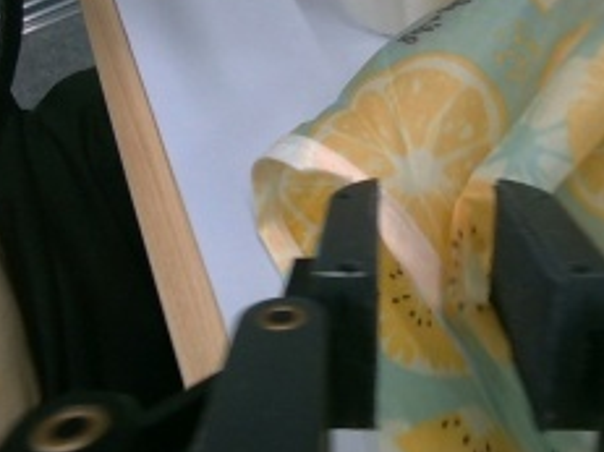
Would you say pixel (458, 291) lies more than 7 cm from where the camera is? Yes
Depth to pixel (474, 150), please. 10 cm, roughly.
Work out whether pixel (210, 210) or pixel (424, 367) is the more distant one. Pixel (210, 210) is farther.
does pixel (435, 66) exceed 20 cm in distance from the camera No
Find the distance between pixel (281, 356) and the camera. It's roughly 6 cm from the lens.
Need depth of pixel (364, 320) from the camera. 8 cm, roughly.
